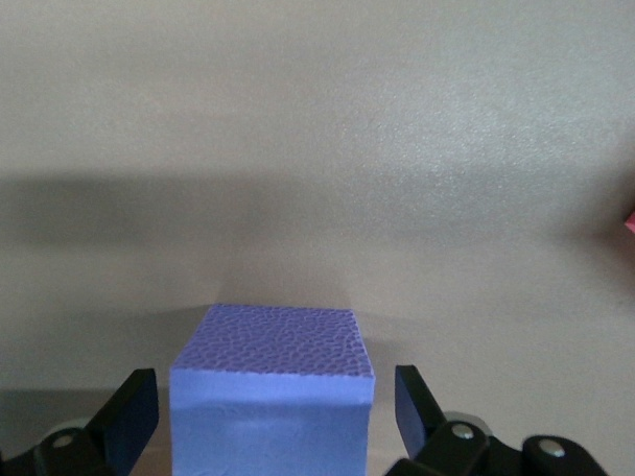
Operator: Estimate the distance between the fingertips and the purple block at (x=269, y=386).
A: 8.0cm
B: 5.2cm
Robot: B
